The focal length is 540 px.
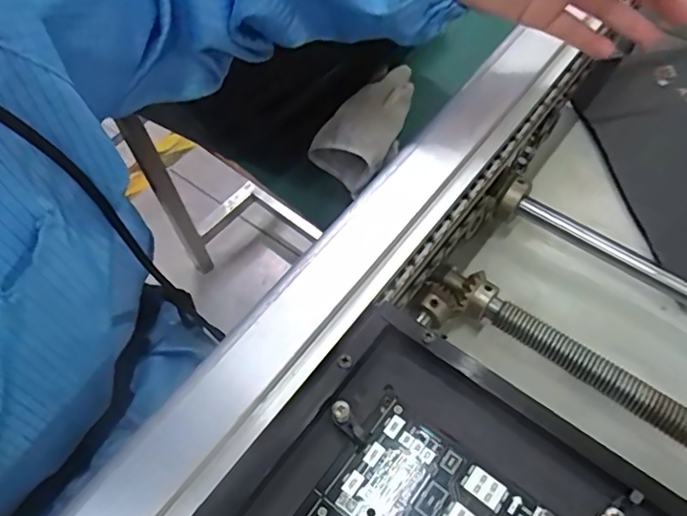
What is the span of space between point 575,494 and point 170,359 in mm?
285

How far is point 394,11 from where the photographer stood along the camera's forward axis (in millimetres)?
311

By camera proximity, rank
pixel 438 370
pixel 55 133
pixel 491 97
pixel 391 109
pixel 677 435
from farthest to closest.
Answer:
pixel 391 109 → pixel 491 97 → pixel 677 435 → pixel 438 370 → pixel 55 133

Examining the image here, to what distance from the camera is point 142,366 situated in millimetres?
389

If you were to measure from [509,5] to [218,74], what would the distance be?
0.197 m

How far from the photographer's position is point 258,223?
51.01 inches

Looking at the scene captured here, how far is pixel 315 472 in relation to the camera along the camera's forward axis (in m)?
0.245

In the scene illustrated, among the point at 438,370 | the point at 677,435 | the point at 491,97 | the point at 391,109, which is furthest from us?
the point at 391,109

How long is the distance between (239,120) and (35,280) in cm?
32.0

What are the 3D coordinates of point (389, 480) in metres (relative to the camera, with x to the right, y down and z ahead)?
(0.021, 0.099, 0.242)

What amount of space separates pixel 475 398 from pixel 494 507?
0.048 metres

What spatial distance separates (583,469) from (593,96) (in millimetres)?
378

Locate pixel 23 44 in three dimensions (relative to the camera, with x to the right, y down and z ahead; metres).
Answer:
(-0.124, -0.083, 0.209)

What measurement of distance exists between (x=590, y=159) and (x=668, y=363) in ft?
0.608

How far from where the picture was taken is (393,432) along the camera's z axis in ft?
0.831

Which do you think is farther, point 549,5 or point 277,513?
point 549,5

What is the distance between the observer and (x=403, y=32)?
329mm

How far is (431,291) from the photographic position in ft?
1.173

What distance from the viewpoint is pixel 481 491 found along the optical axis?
237 millimetres

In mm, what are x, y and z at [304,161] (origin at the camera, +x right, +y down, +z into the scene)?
(-39, -97, 539)

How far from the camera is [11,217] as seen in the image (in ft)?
0.748

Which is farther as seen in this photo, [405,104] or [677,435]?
[405,104]

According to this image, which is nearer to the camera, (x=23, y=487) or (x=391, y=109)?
(x=23, y=487)
